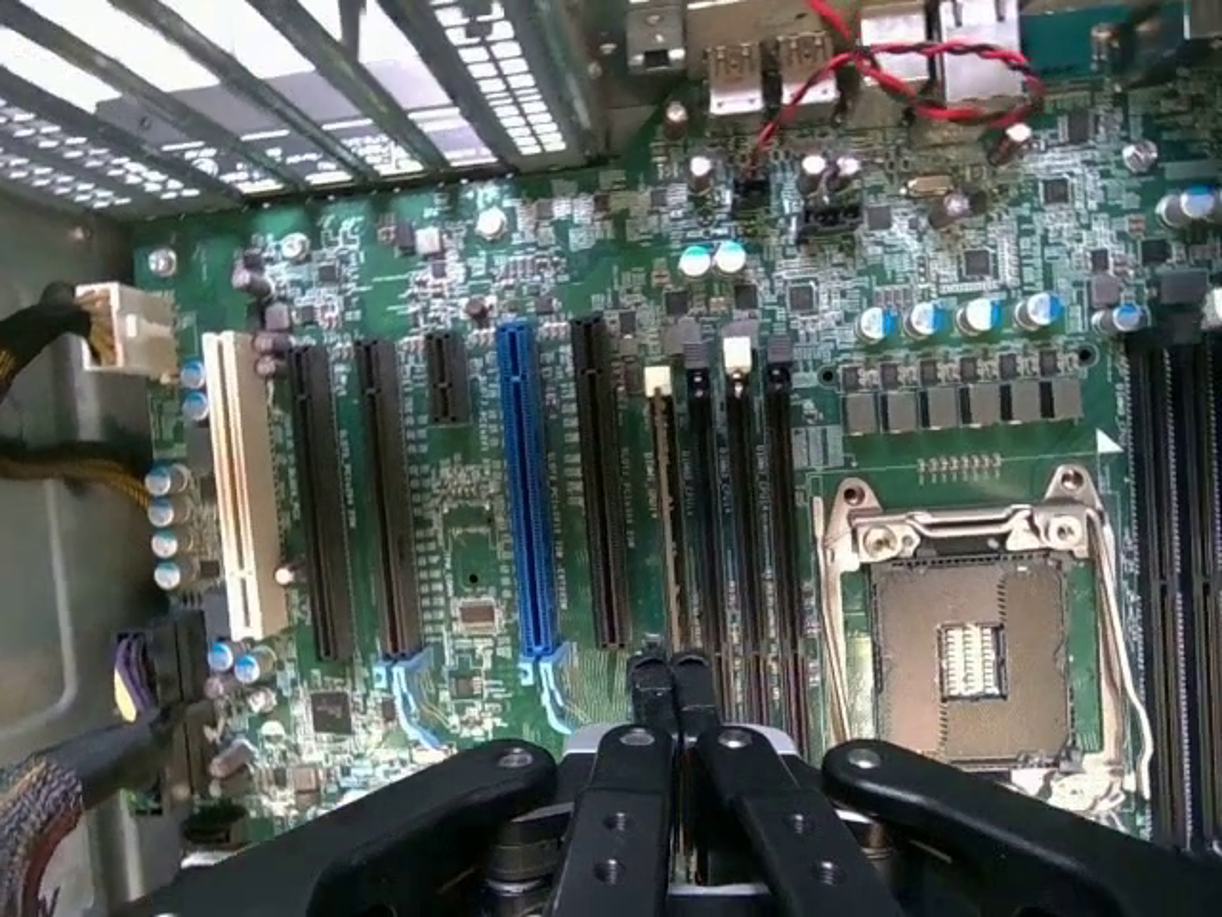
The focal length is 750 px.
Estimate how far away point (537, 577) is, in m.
0.201
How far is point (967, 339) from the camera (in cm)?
19.7
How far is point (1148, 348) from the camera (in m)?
0.184
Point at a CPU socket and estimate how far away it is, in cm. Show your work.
Position in the image: (972, 660)
Endpoints: (825, 653), (1122, 632)
Apparent span = √((1122 − 825)² + (653 − 632)²) = 298 px
Physical span ≈ 7.6 cm
Depth = focal length × physical span / apparent span = 750 × 7.6 / 298 = 19.1 cm
